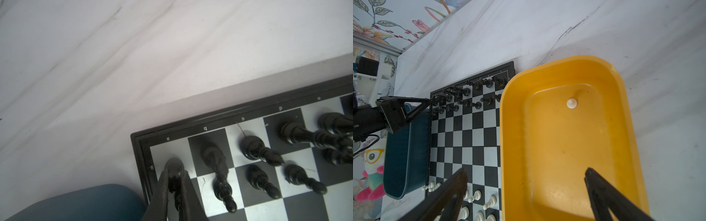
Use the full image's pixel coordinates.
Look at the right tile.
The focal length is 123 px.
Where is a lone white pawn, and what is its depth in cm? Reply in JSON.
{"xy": [572, 103], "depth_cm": 19.3}
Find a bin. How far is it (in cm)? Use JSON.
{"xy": [621, 96], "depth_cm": 12.6}
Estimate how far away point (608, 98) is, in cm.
17.4
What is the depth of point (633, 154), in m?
0.116
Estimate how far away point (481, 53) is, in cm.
33.3
